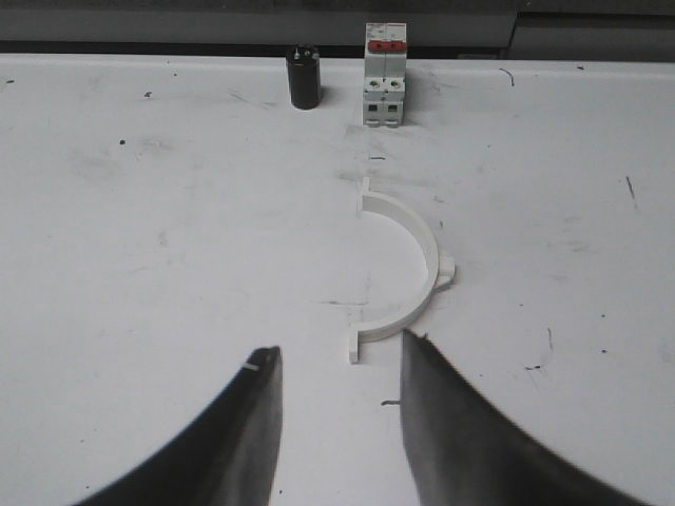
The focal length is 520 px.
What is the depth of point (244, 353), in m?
0.363
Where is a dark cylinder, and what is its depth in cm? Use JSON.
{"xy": [301, 57], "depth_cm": 45.7}
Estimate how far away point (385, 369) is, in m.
0.354
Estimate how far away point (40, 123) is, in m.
0.495
